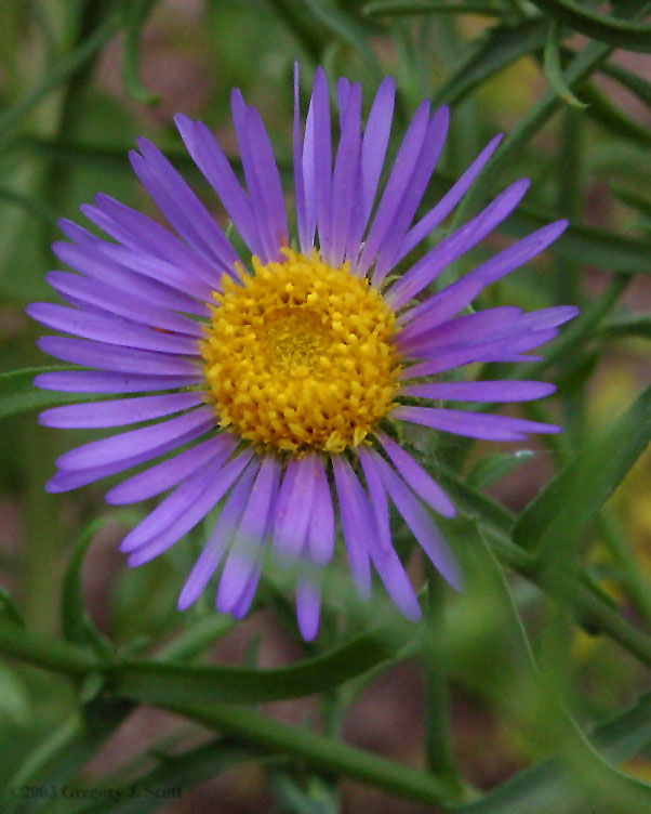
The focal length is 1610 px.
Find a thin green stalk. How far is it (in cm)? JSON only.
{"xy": [319, 751], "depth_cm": 12.7}
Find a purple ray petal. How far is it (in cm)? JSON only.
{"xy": [299, 173], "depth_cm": 11.5}
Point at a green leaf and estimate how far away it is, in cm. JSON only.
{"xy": [246, 679], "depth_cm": 11.6}
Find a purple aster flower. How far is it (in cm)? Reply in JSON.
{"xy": [287, 346], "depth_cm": 12.1}
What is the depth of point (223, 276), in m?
0.122
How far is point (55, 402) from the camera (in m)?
0.114
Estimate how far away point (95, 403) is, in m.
0.114
